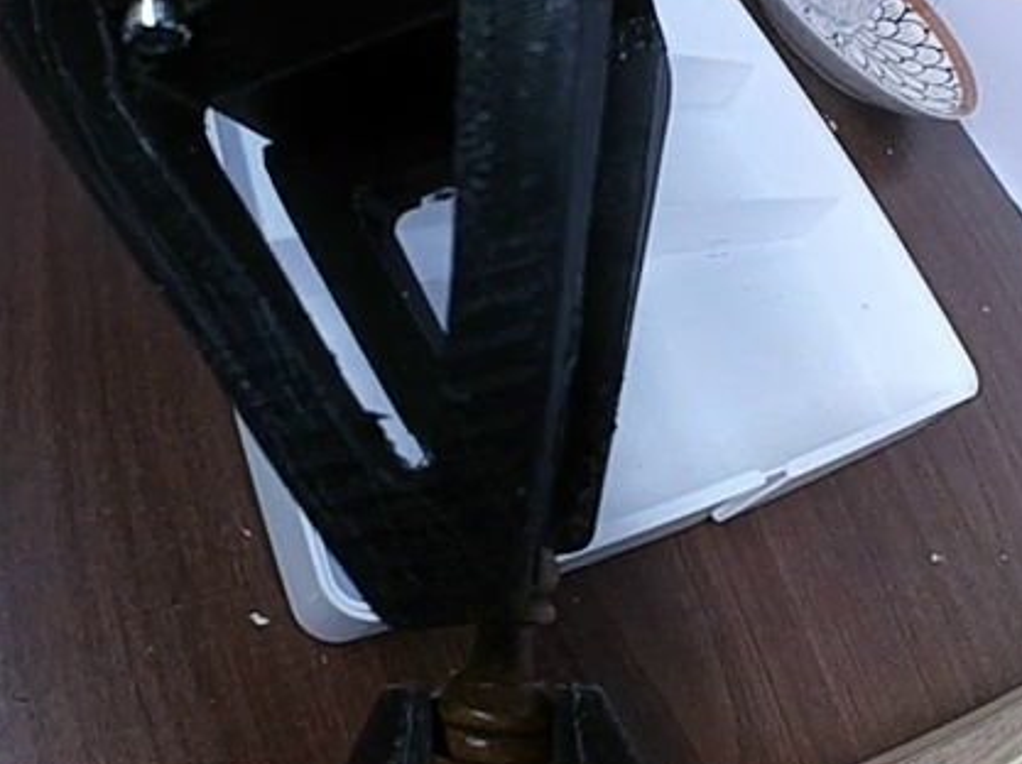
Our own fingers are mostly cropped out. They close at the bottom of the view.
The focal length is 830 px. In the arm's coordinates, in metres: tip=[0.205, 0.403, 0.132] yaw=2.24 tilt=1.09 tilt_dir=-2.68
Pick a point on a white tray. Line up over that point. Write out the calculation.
White tray: at (795, 346)
Spot straight below the gripper: (491, 729)
Gap right in the picture ~ 0.181 m
Gap up in the picture ~ 0.161 m
Picture right, in the arm's axes = (cos(yaw), sin(yaw)) = (cos(2.24), sin(2.24)) = (-0.620, 0.784)
Picture up, in the arm's axes = (-sin(yaw), cos(yaw)) = (-0.784, -0.620)
Move = gap right * picture right + gap up * picture up = 0.181 * (-0.620, 0.784) + 0.161 * (-0.784, -0.620) = (-0.238, 0.042) m
Target = tip + move = (0.205, 0.403) + (-0.238, 0.042) = (-0.033, 0.445) m
Length of the move = sqrt((-0.238)**2 + 0.042**2) = 0.242 m
Lined up before the move (within 0.02 m)? 0.242 >= 0.02, so no
